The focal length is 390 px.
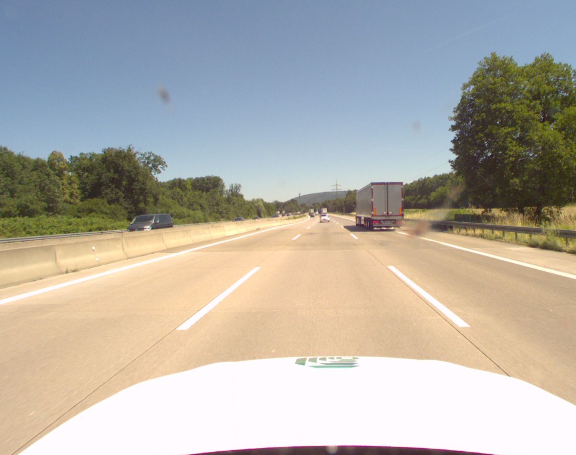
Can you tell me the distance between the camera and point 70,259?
38.9ft

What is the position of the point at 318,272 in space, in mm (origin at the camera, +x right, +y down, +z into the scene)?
(844, 1132, 10116)

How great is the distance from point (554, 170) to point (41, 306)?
27986mm

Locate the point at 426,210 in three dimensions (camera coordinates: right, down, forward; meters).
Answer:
(18.87, -2.34, 50.94)

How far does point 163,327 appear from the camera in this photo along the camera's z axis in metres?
5.62

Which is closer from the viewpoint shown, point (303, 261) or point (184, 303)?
point (184, 303)

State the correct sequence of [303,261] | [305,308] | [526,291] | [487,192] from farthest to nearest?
1. [487,192]
2. [303,261]
3. [526,291]
4. [305,308]

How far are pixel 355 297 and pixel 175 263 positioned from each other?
743 cm

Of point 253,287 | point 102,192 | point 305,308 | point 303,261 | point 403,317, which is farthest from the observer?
point 102,192

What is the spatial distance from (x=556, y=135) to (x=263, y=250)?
21.2 meters

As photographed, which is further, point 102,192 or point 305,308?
point 102,192

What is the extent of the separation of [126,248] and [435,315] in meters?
12.3

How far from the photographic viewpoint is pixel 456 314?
18.4 ft

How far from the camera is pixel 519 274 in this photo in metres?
8.84

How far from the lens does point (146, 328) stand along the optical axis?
5570 millimetres

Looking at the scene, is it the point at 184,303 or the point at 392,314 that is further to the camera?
the point at 184,303

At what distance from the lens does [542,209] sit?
28.0 m

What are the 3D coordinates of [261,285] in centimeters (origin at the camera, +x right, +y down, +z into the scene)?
(-52, 121, 842)

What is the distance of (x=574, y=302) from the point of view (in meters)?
6.00

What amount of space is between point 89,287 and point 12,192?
70.7m

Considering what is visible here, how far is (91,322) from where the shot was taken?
5.97 metres

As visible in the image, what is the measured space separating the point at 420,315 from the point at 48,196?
273ft

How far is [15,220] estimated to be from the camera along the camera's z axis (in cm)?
4265
